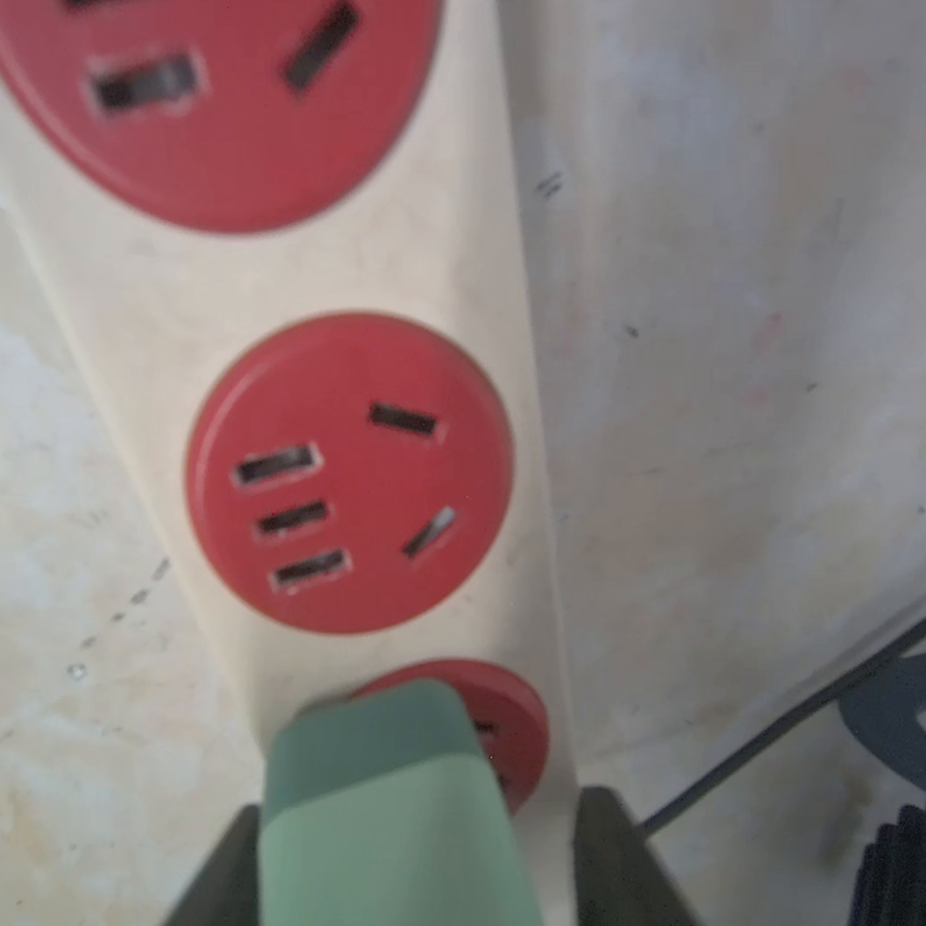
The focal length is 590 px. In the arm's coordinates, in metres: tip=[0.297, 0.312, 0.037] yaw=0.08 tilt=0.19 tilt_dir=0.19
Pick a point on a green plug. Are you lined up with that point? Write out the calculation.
Green plug: at (383, 828)
Spot straight below the gripper: (375, 688)
Error right in the picture: about -0.006 m
Error up in the picture: about 0.026 m, ignoring height (the point only appears below the landing spot because of the viewpoint)
Picture right, in the arm's axes = (cos(yaw), sin(yaw)) = (cos(0.08), sin(0.08)) = (0.997, 0.080)
Picture up, in the arm's axes = (-sin(yaw), cos(yaw)) = (-0.080, 0.997)
Move = error right * picture right + error up * picture up = -0.006 * (0.997, 0.080) + 0.026 * (-0.080, 0.997) = (-0.008, 0.025) m
Target = tip + move = (0.297, 0.312) + (-0.008, 0.025) = (0.289, 0.337) m
Length of the move = sqrt((-0.008)^2 + 0.025^2) = 0.026 m
Lined up (within 0.02 m)? 0.026 >= 0.02, so no
